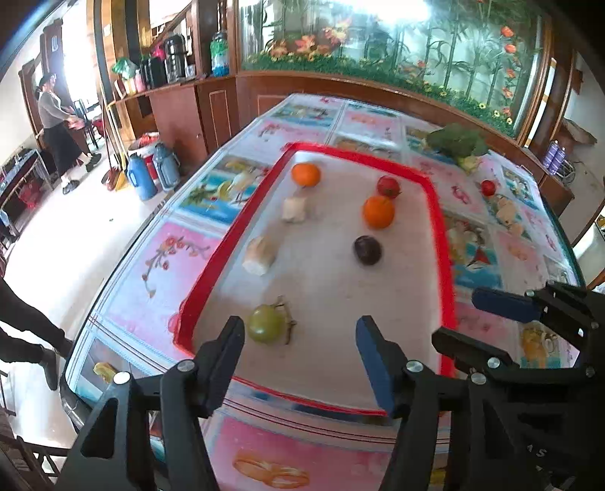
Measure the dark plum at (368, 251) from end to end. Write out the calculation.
Actual span ~ 2.8 cm
Endpoints: (361, 236), (375, 264)
Span in the image = sqrt((375 - 361)**2 + (264 - 236)**2) = 31 px
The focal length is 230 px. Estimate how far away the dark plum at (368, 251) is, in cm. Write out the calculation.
Depth = focal length * actual span / span in the image = 230 * 2.8 / 31 = 20.8 cm
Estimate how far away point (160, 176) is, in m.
1.310
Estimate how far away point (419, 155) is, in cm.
37.2
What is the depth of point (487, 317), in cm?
18.4
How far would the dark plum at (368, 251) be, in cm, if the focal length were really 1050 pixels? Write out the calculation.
Depth = focal length * actual span / span in the image = 1050 * 2.8 / 31 = 94.8 cm
